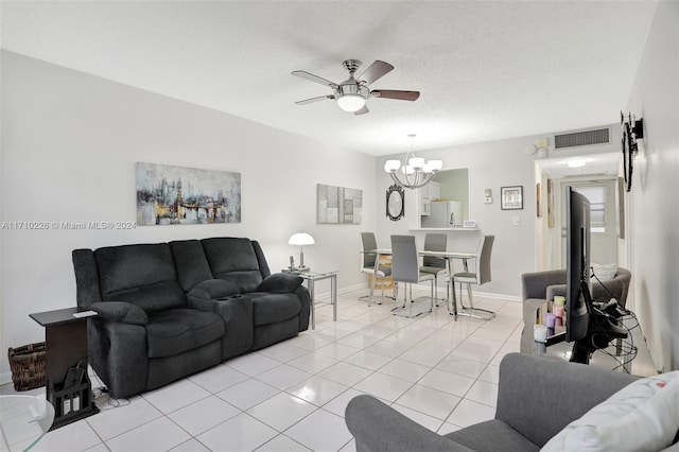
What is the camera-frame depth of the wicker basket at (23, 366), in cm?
260.0
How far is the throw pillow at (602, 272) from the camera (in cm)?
300.4
